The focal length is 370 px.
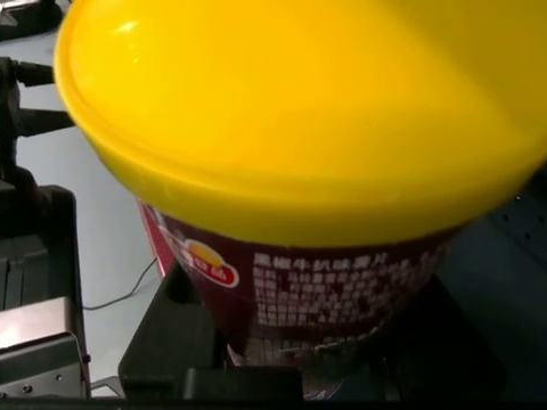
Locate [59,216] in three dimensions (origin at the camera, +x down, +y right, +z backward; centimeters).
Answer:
(1.8, -31.8, -54.2)

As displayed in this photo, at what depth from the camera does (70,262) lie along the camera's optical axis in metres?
0.501

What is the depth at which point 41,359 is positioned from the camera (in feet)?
1.402

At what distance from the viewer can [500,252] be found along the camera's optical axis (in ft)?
1.143

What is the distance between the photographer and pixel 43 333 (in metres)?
0.432

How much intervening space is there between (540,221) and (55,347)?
0.525 meters

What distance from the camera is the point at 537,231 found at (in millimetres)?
337

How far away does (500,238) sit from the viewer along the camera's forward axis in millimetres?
358

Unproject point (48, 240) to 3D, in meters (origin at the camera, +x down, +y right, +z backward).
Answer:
(0.051, -0.319, -0.515)

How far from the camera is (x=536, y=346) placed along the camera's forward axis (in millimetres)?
294

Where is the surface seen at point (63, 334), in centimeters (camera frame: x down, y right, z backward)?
(15.5, -25.2, -43.6)

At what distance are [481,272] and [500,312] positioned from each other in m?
0.037

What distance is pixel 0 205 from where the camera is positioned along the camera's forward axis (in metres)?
0.469

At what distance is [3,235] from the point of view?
19.71 inches

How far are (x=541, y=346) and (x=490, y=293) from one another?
5.0 centimetres
